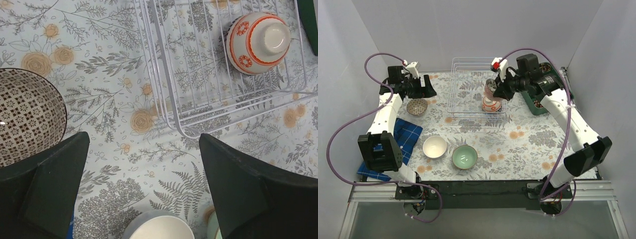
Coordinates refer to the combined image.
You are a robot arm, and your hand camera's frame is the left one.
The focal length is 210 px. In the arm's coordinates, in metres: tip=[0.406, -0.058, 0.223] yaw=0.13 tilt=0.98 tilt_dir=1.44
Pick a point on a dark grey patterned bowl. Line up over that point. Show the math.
Dark grey patterned bowl: pixel (15, 115)
Where the gripper would land: (100, 128)
Error right in the image ≈ -0.116 m
Error up in the image ≈ 0.019 m
Image right, in the arm's axes = (cos(yaw), sin(yaw)) = (cos(0.13), sin(0.13)) = (0.992, 0.130)
Image up, in the arm's axes = (-sin(yaw), cos(yaw)) = (-0.130, 0.992)
Move = error right × image right + error up × image up = -0.116 × (0.992, 0.130) + 0.019 × (-0.130, 0.992) = (-0.118, 0.004) m
New position = tip + move = (0.406, -0.058) + (-0.118, 0.004) = (0.288, -0.054) m
Distance to move = √((-0.118)² + 0.004²) = 0.118 m
Lined up before the move (within 0.02 m)? 0.118 ≥ 0.02, so no
